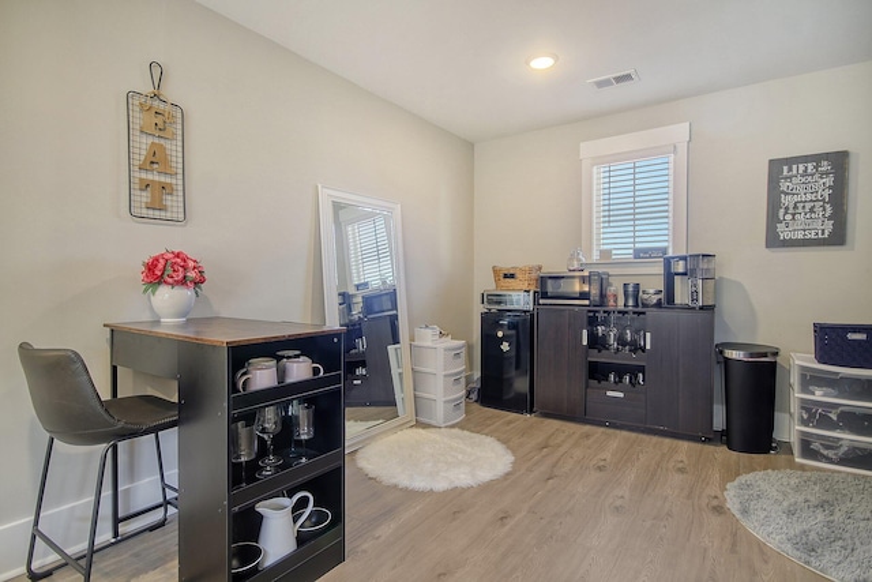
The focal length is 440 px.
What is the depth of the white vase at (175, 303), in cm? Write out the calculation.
Opposite edges: (147, 294), (196, 294)
Actual size ≈ 23.5 cm
Apparent size = 196 - 147 = 49 px
Distance = focal length × actual size / apparent size = 440 × 23.5 / 49 = 211.0 cm
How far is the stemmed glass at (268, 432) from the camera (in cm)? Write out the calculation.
Opposite edges: (268, 406), (269, 476)
Actual size ≈ 28.4 cm
Apparent size = √((269 - 268)² + (476 - 406)²) = 70 px
Distance = focal length × actual size / apparent size = 440 × 28.4 / 70 = 178.5 cm
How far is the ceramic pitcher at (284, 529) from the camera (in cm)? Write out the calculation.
Opposite edges: (308, 491), (260, 569)
Actual size ≈ 35.1 cm
Apparent size = √((308 - 260)² + (569 - 491)²) = 92 px
Distance = focal length × actual size / apparent size = 440 × 35.1 / 92 = 167.9 cm
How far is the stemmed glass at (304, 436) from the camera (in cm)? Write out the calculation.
Opposite edges: (304, 402), (304, 462)
Actual size ≈ 25.6 cm
Apparent size = 462 - 402 = 60 px
Distance = focal length × actual size / apparent size = 440 × 25.6 / 60 = 187.7 cm
